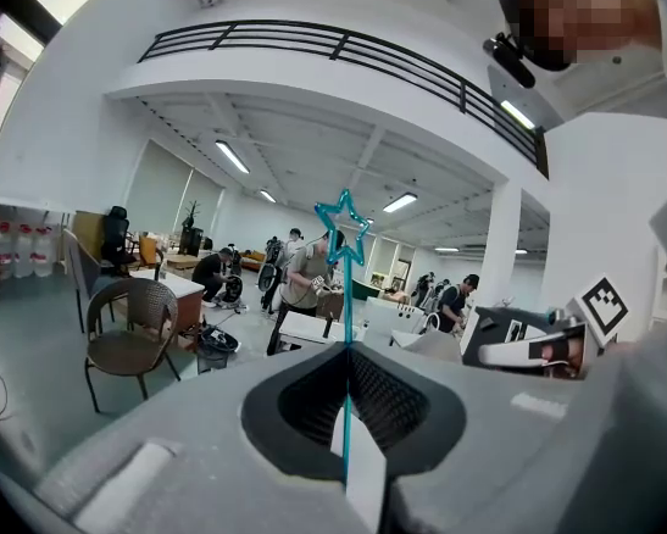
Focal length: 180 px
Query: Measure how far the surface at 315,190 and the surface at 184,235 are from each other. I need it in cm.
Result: Roughly 350.8 centimeters
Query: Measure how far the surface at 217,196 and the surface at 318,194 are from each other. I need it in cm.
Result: Roughly 314.0 centimeters
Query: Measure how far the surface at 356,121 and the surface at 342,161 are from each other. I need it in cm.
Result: Roughly 89.7 centimeters
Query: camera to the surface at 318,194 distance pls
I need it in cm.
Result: Roughly 475.4 centimeters
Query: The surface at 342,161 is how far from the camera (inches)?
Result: Roughly 102.4 inches
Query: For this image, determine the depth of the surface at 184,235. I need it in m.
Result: Roughly 3.871 meters
